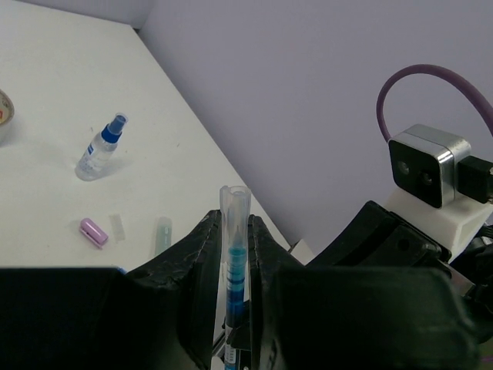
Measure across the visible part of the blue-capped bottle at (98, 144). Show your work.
Real size ≈ 2.8 cm
Endpoints: (92, 141), (111, 152)
Size in the image = √((111 - 92)² + (152 - 141)²) = 22 px
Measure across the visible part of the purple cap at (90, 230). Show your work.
Real size ≈ 4.1 cm
Endpoints: (80, 221), (104, 242)
Size in the image = √((104 - 80)² + (242 - 221)²) = 32 px
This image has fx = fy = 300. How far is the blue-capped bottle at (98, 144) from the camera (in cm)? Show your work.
Depth = focal length × real size / size in the image = 300 × 2.8 / 22 = 38.2 cm
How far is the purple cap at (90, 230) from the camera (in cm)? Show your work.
Depth = focal length × real size / size in the image = 300 × 4.1 / 32 = 38.4 cm
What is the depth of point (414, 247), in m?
0.17
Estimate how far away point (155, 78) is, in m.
0.72
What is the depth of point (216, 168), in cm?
69.3
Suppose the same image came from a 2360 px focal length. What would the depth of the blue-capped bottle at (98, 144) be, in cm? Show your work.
Depth = focal length × real size / size in the image = 2360 × 2.8 / 22 = 300.4 cm
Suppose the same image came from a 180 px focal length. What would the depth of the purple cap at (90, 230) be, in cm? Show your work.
Depth = focal length × real size / size in the image = 180 × 4.1 / 32 = 23.1 cm
